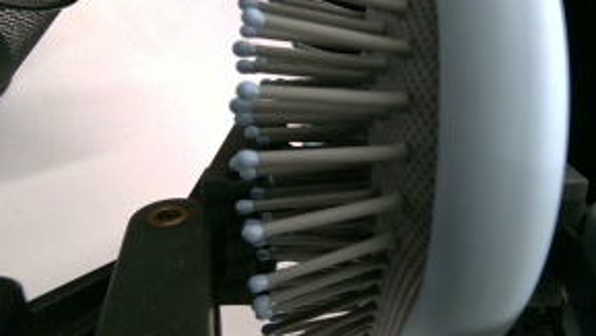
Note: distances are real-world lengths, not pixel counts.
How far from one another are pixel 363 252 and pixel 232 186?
28mm

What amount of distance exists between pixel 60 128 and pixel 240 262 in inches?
9.61

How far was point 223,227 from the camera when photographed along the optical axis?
90mm

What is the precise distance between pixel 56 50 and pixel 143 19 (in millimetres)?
92

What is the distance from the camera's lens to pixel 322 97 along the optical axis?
0.07 metres

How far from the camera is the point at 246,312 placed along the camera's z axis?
0.33 m

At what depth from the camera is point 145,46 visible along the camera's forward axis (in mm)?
373

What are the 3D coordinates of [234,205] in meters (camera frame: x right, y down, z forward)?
(-0.012, 0.007, 0.089)

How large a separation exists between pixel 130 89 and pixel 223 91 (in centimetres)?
9.4

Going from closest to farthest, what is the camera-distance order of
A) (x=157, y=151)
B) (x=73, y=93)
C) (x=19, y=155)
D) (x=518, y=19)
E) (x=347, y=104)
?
(x=518, y=19) → (x=347, y=104) → (x=19, y=155) → (x=73, y=93) → (x=157, y=151)

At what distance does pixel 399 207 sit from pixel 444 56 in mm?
28

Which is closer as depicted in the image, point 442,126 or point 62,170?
point 442,126

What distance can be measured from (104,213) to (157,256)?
23.5cm

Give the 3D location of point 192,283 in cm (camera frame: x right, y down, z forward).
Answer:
(-1.4, 1.6, 6.4)

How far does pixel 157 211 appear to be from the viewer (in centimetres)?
8.2

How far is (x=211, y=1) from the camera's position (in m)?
0.47

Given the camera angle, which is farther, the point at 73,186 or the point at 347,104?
the point at 73,186

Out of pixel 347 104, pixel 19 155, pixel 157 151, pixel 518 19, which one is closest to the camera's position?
pixel 518 19

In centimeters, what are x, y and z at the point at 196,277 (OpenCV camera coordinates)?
(-1.4, 1.5, 6.6)

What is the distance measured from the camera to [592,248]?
0.226 feet

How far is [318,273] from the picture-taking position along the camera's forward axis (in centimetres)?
8.3

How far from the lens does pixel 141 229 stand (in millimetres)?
77

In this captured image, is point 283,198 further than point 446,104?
Yes
